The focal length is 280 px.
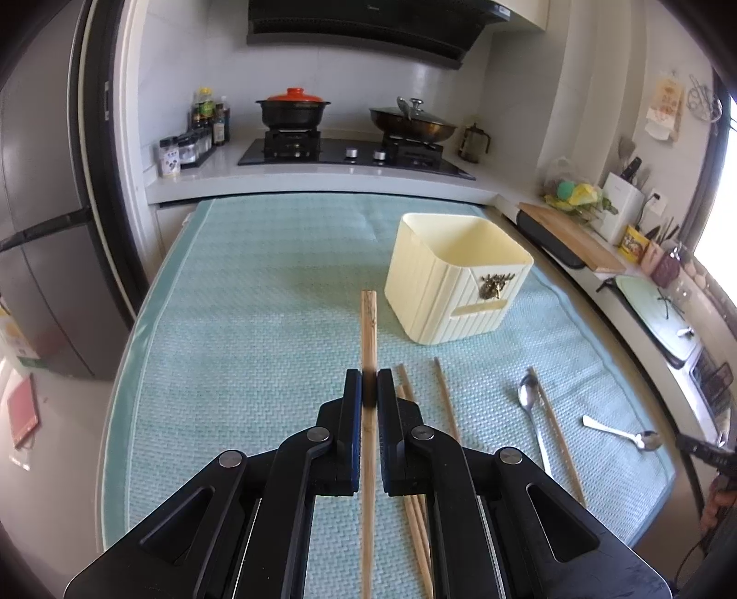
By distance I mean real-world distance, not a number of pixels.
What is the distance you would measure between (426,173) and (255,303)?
0.672m

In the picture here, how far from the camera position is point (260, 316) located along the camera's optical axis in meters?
0.355

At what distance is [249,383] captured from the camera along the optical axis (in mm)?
285

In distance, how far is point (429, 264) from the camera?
0.302 meters

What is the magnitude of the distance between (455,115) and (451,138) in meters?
0.122

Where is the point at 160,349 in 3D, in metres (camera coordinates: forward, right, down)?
(0.288, -0.260, 0.055)

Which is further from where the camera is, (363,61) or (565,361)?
(363,61)

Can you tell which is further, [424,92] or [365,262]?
[424,92]

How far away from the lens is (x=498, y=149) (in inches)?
39.89

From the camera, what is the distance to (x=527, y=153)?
2.833ft

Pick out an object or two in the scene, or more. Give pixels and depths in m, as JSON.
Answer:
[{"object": "cream utensil box", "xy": [456, 285], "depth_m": 0.296}, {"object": "teal mat", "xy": [258, 295], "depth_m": 0.387}, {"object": "red-lidded pot", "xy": [293, 110], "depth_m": 0.703}, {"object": "bamboo chopstick", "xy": [369, 322], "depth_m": 0.142}, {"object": "wok", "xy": [410, 122], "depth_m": 0.761}]

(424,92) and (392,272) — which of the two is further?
(424,92)

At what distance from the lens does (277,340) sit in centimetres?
33.6

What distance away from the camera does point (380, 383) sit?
114 mm

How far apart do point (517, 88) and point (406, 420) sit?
4.374ft

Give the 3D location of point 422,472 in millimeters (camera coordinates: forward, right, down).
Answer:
(65, 15, 44)

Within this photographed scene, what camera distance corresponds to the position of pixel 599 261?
512mm

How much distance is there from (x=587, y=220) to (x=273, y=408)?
1151 millimetres
